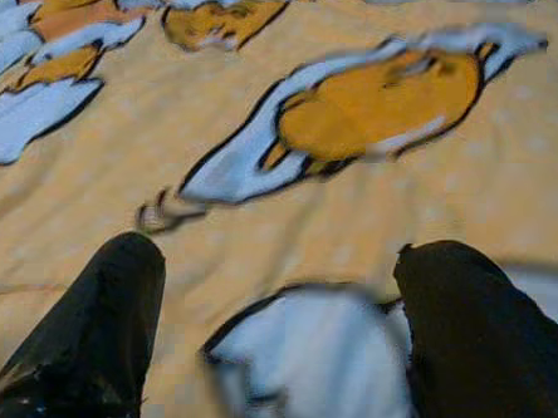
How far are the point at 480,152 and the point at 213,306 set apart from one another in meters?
0.174

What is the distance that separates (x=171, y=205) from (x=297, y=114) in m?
0.111

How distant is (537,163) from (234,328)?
0.186 meters

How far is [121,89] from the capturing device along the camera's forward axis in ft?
1.412

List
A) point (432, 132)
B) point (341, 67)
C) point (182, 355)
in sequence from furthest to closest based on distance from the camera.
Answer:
point (341, 67) > point (432, 132) > point (182, 355)

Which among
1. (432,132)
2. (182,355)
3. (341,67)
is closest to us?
(182,355)

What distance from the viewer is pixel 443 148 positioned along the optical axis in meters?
0.306

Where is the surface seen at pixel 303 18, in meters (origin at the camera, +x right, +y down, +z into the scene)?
(0.023, -0.181, 0.491)

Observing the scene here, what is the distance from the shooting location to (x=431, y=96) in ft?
1.139

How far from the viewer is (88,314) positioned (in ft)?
0.230

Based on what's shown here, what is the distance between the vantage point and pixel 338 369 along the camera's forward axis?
23.1 cm

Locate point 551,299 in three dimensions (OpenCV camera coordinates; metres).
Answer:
(0.119, 0.040, 0.232)

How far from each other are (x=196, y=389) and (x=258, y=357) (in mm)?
34

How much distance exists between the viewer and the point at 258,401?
0.764ft

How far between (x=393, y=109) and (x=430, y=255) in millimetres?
262

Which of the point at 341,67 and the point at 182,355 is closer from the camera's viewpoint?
the point at 182,355

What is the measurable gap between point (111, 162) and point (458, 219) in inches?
9.02

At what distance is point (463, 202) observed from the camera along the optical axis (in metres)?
0.275

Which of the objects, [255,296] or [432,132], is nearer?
[255,296]

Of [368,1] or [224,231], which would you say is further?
[368,1]

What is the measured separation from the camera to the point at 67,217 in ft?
1.042

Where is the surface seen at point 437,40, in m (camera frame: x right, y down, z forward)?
(0.120, -0.128, 0.400)

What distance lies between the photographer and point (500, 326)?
0.236 feet
